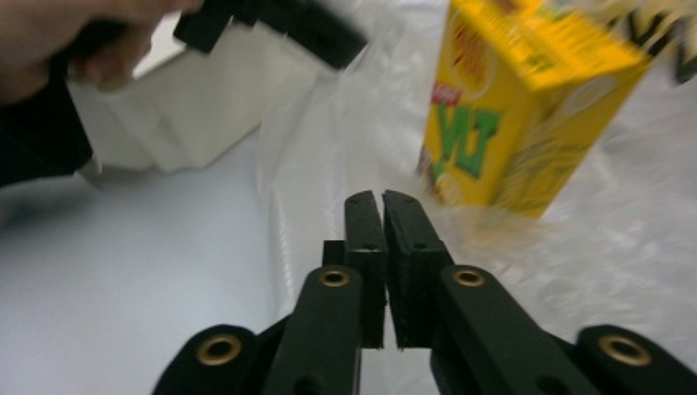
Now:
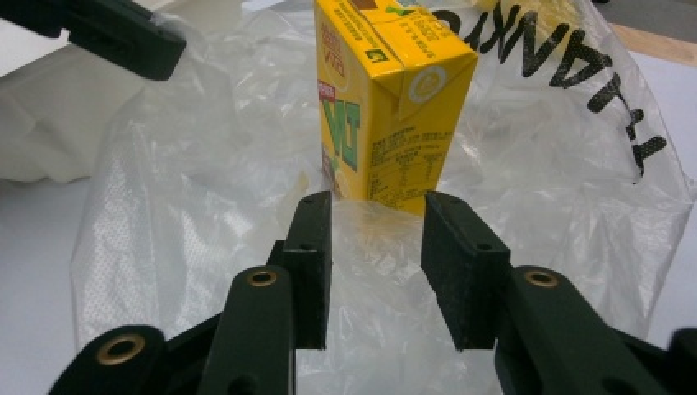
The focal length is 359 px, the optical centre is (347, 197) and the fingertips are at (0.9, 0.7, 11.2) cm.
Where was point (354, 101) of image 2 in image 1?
[493, 108]
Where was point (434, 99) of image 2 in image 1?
[586, 110]
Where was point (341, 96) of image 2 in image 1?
[469, 101]
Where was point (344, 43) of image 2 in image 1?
[492, 47]
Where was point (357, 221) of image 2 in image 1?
[469, 228]
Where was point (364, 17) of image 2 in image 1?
[515, 19]
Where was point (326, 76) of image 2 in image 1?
[450, 79]
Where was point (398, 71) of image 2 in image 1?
[564, 80]
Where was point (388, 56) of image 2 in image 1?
[552, 63]
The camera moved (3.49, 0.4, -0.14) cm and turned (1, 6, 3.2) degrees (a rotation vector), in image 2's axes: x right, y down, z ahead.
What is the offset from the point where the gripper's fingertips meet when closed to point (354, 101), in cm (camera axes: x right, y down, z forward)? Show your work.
Same point in image 1: (493, 108)
Lens distortion: small
Without the rotation = (493, 108) rotated by (-1, -6, -3.2) degrees = (446, 111)
Parallax in x = 446 − 354 = 92 px
Pixels from centre = 446 − 347 = 99 px
Depth = (focal length × move right − pixels from centre × move ahead) ÷ parallax = (359 × 3.49 − 99 × (-0.14)) ÷ 92 = (1252.91 − (-13.86)) ÷ 92 = 1266.77 ÷ 92 = 13.8 cm
Right of the camera = (x − centre x) × depth ÷ focal length = (354 − 347) × 13.8 ÷ 359 = 0.3 cm
Down from the camera = (y − centre y) × depth ÷ focal length = (101 − 197) × 13.8 ÷ 359 = -3.7 cm
Offset = (right, down, depth) − fingertips = (0.3, -3.7, 13.8) − (0.9, 0.7, 11.2) = (-0.6, -4.4, 2.6) cm
Would the fingertips close on that exact spot? no
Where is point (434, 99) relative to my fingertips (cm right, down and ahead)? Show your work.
Same point in image 1: (586, 110)
Lens distortion: small
Without the rotation = (586, 110) rotated by (-1, -6, -3.2) degrees = (530, 110)
Parallax in x = 530 − 434 = 96 px
Pixels from centre = 530 − 347 = 183 px
Depth = (focal length × move right − pixels from centre × move ahead) ÷ parallax = (359 × 3.49 − 183 × (-0.14)) ÷ 96 = (1252.91 − (-25.62)) ÷ 96 = 1278.53 ÷ 96 = 13.3 cm
Right of the camera = (x − centre x) × depth ÷ focal length = (434 − 347) × 13.3 ÷ 359 = 3.2 cm
Down from the camera = (y − centre y) × depth ÷ focal length = (99 − 197) × 13.3 ÷ 359 = -3.6 cm
Offset = (right, down, depth) − fingertips = (3.2, -3.6, 13.3) − (0.9, 0.7, 11.2) = (2.3, -4.3, 2.1) cm
Would the fingertips close on that exact spot? no
